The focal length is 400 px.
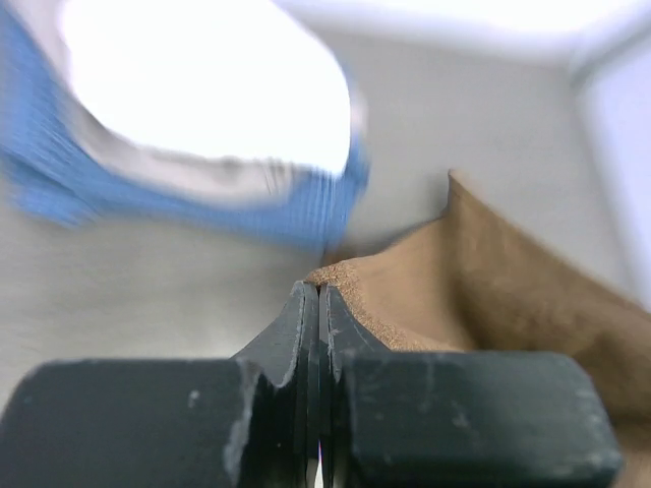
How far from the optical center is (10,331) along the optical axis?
0.975 feet

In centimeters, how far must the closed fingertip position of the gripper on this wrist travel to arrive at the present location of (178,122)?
23.7

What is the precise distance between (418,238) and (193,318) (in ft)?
0.819

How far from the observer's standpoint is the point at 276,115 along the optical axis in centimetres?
35.6

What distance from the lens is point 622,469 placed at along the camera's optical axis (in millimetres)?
29

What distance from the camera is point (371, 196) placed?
1.500 ft

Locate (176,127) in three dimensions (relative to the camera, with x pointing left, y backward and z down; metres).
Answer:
(0.120, -0.318, -0.095)

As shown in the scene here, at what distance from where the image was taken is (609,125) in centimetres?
68.7

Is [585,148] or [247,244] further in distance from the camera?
[585,148]

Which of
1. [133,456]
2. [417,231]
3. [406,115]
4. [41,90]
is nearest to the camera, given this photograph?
[133,456]

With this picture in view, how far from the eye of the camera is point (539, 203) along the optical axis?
1.879ft

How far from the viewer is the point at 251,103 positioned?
0.350m

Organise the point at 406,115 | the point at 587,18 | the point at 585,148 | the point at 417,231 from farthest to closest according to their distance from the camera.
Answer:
the point at 585,148
the point at 587,18
the point at 406,115
the point at 417,231

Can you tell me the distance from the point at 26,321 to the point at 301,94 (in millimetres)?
296

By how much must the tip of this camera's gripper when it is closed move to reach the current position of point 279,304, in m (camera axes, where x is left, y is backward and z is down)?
(0.042, -0.236, 0.038)

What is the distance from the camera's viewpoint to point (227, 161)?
343 mm

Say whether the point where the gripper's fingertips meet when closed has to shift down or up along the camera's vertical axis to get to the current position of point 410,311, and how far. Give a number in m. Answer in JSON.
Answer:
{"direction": "down", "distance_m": 0.048}

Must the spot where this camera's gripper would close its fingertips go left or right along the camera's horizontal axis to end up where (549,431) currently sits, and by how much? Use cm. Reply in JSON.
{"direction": "right", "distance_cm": 2.1}

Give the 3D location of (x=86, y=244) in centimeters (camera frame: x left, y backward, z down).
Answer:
(20.0, -33.1, -0.1)

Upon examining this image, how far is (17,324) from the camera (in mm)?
300

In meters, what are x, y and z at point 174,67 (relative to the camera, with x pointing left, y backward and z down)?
(0.130, -0.338, -0.152)

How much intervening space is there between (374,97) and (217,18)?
0.660 feet

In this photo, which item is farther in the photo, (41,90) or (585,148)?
(585,148)

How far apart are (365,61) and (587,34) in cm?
38.2

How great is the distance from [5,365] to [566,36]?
0.797m

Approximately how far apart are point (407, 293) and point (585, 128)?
0.501 metres

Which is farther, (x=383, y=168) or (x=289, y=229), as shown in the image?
(x=383, y=168)
